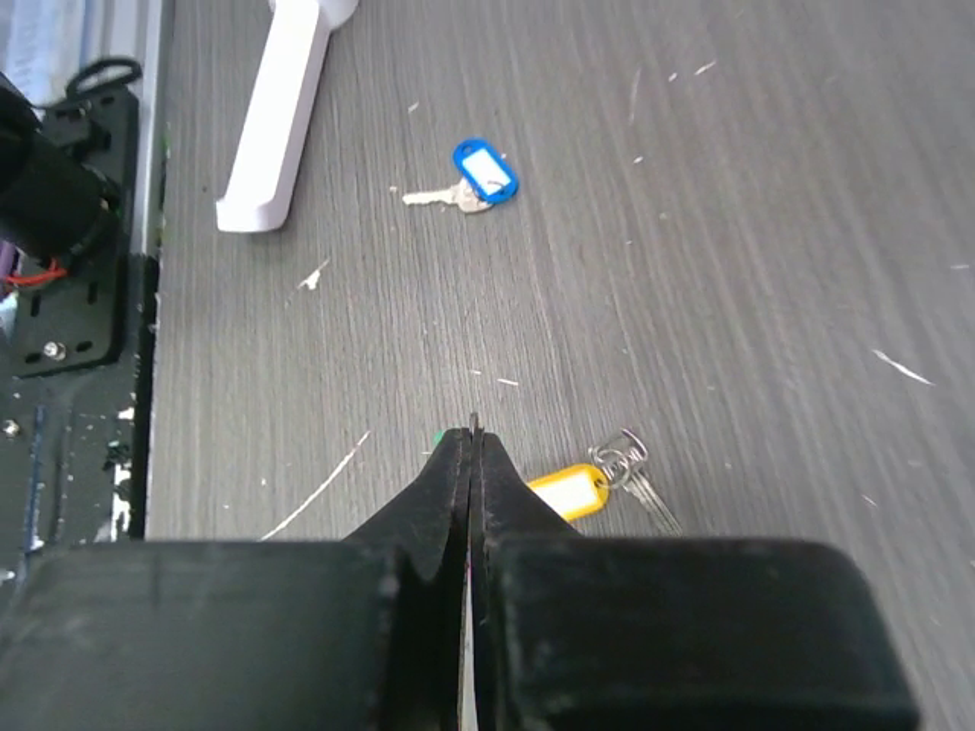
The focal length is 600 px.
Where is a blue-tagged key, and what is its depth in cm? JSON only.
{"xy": [479, 160], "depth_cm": 33.0}
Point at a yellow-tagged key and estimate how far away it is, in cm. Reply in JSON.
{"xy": [573, 491], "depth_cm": 26.7}
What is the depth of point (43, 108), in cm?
41.6
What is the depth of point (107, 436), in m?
0.331
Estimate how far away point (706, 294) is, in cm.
28.6
